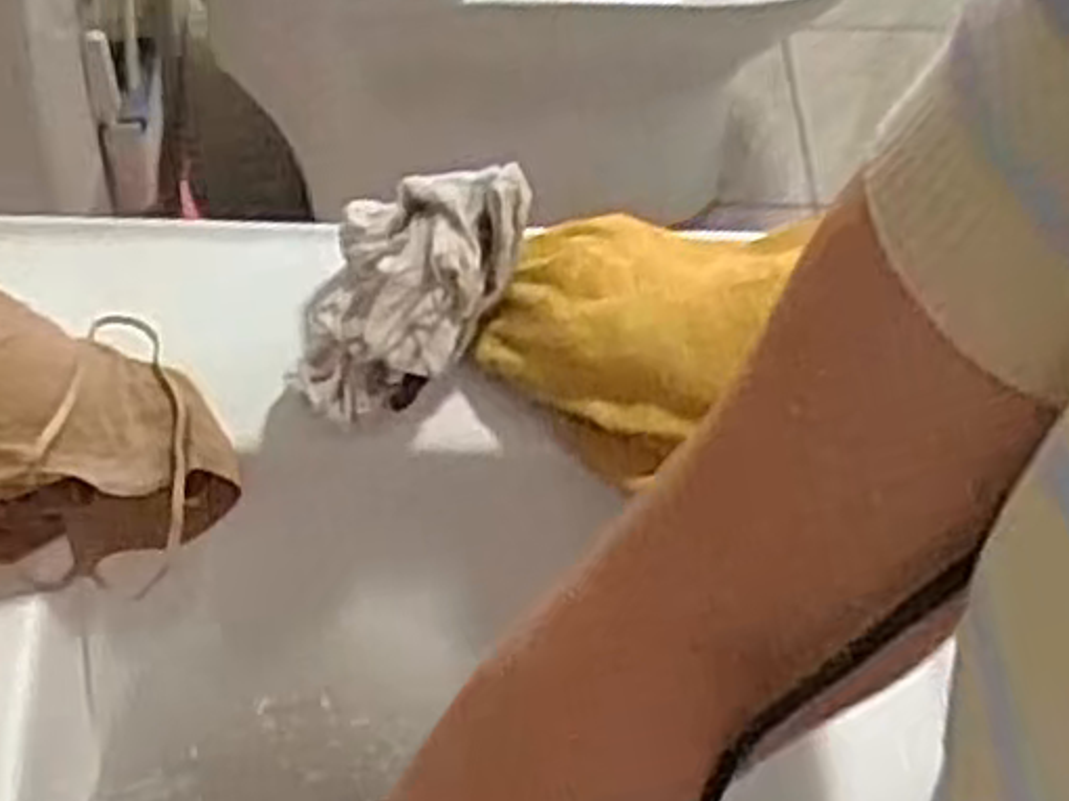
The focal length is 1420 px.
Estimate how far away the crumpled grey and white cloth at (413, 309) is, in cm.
60.2
